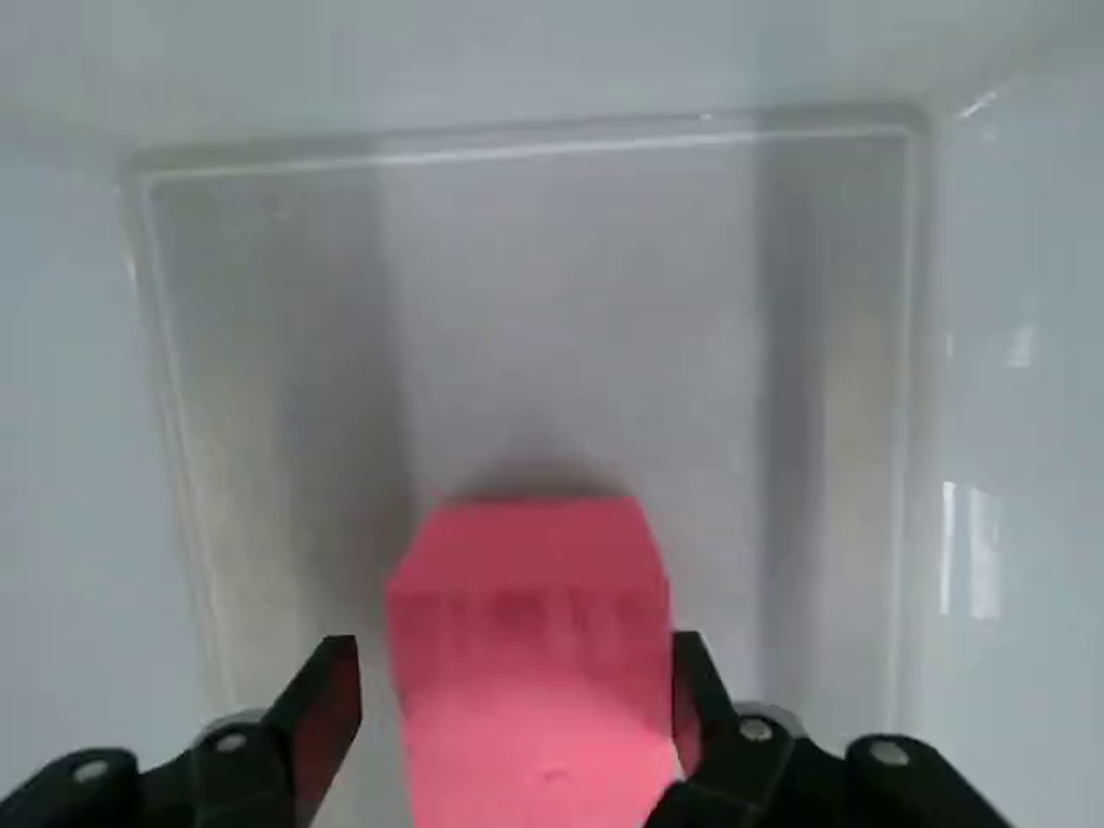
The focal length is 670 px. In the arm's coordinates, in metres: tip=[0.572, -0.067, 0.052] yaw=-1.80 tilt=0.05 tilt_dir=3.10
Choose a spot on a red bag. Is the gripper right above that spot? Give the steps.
Red bag: at (526, 640)
Where the gripper would land: (517, 650)
Error right in the image ≈ 0.003 m
Error up in the image ≈ 0.016 m
Image right, in the arm's axes = (cos(yaw), sin(yaw)) = (cos(-1.80), sin(-1.80)) = (-0.227, -0.974)
Image up, in the arm's axes = (-sin(yaw), cos(yaw)) = (0.974, -0.227)
Move = error right * image right + error up * image up = 0.003 * (-0.227, -0.974) + 0.016 * (0.974, -0.227) = (0.015, -0.007) m
New position = tip + move = (0.572, -0.067) + (0.015, -0.007) = (0.587, -0.074) m
Length of the move = sqrt(0.015^2 + (-0.007)^2) = 0.017 m
Lined up (within 0.02 m)? 0.017 < 0.02, so yes
